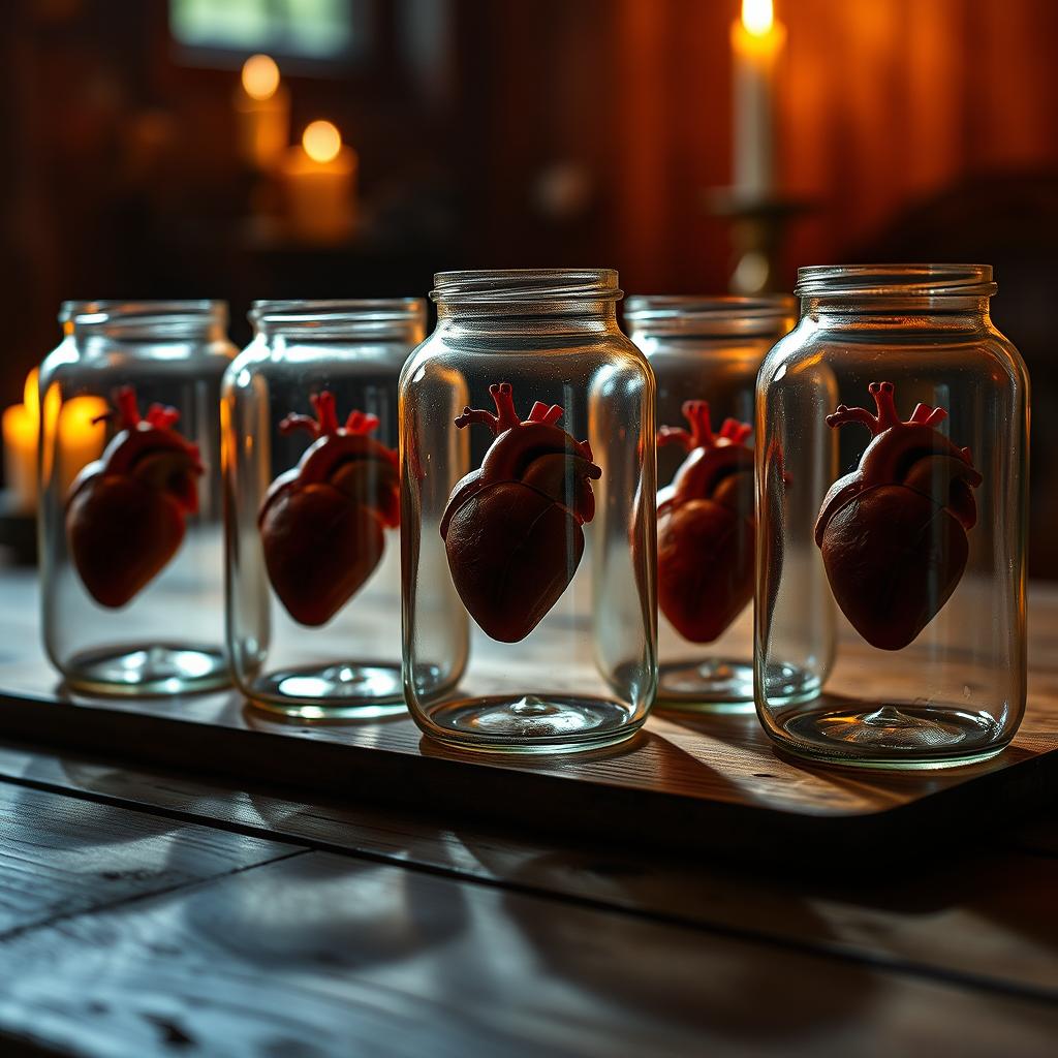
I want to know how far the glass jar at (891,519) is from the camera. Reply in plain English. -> 0.805 meters or so.
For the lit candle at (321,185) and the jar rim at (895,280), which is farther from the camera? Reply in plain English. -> The lit candle is the more distant one.
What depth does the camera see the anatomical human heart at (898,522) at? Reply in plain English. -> The anatomical human heart at (898,522) sits about 0.805 meters away.
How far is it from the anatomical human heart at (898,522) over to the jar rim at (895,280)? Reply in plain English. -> They're about 0.086 meters apart.
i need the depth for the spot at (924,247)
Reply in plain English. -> That's 1.955 meters.
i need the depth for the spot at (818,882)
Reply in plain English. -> Looks like 0.738 meters.
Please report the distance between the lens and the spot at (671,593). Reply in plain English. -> Maybe 0.931 meters.
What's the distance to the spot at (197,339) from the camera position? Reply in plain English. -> I'd estimate 1.038 meters.
